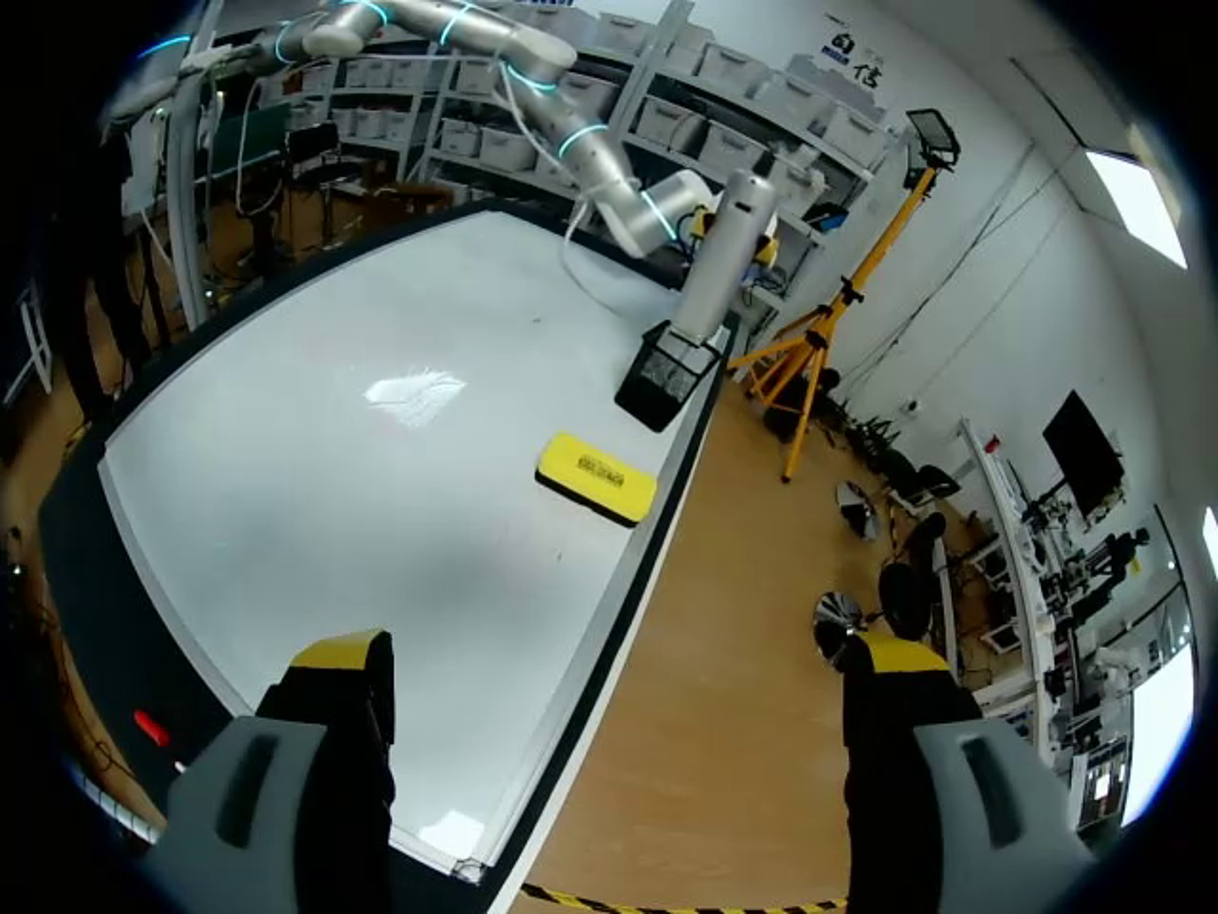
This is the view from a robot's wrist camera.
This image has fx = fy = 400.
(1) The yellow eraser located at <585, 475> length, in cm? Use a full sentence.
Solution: The true length of the yellow eraser located at <585, 475>, not its pixel size, is 11 cm.
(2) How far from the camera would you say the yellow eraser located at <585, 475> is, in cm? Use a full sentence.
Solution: The distance between the lens and the yellow eraser located at <585, 475> is 37 cm.
